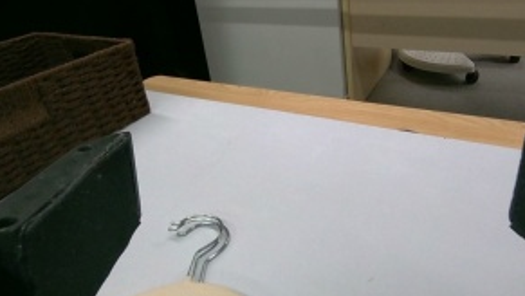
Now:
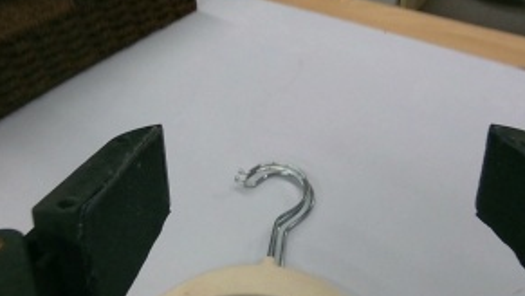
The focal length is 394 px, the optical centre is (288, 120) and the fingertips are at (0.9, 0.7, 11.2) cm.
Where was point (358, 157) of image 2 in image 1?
[266, 206]
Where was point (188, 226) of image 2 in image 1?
[131, 269]
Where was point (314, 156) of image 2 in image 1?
[233, 208]
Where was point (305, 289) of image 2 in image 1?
[211, 294]
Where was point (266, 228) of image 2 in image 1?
[190, 261]
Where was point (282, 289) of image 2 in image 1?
[194, 295]
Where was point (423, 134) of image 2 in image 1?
[316, 184]
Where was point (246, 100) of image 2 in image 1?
[183, 174]
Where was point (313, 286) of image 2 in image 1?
[217, 291]
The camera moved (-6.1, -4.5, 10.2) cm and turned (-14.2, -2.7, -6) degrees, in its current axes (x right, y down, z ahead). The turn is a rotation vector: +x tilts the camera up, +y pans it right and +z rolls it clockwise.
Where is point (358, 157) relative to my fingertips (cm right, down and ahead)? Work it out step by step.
Same point in image 1: (266, 206)
Lens distortion: small
With the camera's turn undone = (266, 206) rotated by (14.2, 2.7, 6) degrees = (281, 105)
Disparity in x = 281 - 358 = -77 px
Pixels from centre = 281 - 288 = -7 px
Depth = (focal length * move right - pixels from centre * move ahead) / disparity = (394 * (-6.1) - (-7) * 10.2) / (-77) = (-2403.4 - (-71.4)) / (-77) = -2332 / (-77) = 30.3 cm
Right of the camera = (x - centre x) * depth / focal length = (358 - 288) * 30.3 / 394 = 5.4 cm
Down from the camera = (y - centre y) * depth / focal length = (157 - 120) * 30.3 / 394 = 2.8 cm
Offset = (right, down, depth) - fingertips = (5.4, 2.8, 30.3) - (0.9, 0.7, 11.2) = (4.5, 2.1, 19.1) cm
Is that point where the fingertips would close? no
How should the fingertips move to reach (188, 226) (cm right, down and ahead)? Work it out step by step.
Same point in image 1: (131, 269)
Lens distortion: small
With the camera's turn undone = (131, 269) rotated by (14.2, 2.7, 6) degrees = (151, 149)
Disparity in y = 149 - 226 = -77 px
Pixels from centre = 149 - 120 = 29 px
Depth = (focal length * move down - pixels from centre * move ahead) / disparity = (394 * (-4.5) - 29 * 10.2) / (-77) = (-1773 - 295.8) / (-77) = -2068.8 / (-77) = 26.9 cm
Right of the camera = (x - centre x) * depth / focal length = (188 - 288) * 26.9 / 394 = -6.8 cm
Down from the camera = (y - centre y) * depth / focal length = (226 - 120) * 26.9 / 394 = 7.2 cm
Offset = (right, down, depth) - fingertips = (-6.8, 7.2, 26.9) - (0.9, 0.7, 11.2) = (-7.7, 6.5, 15.7) cm
Is that point where the fingertips would close? no
